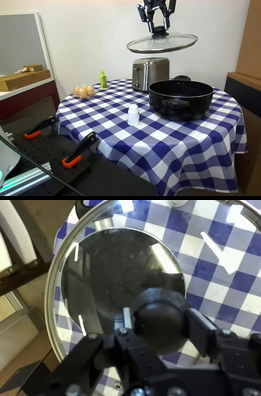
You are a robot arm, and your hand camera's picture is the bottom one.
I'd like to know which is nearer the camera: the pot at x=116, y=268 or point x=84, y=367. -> Point x=84, y=367
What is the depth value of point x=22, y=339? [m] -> 1.256 meters
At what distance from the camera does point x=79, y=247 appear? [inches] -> 8.5 inches
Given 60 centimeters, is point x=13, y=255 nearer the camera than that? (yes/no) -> No
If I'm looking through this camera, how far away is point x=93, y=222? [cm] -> 21.0 centimeters
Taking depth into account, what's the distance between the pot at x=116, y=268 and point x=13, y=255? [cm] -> 74.4 centimeters
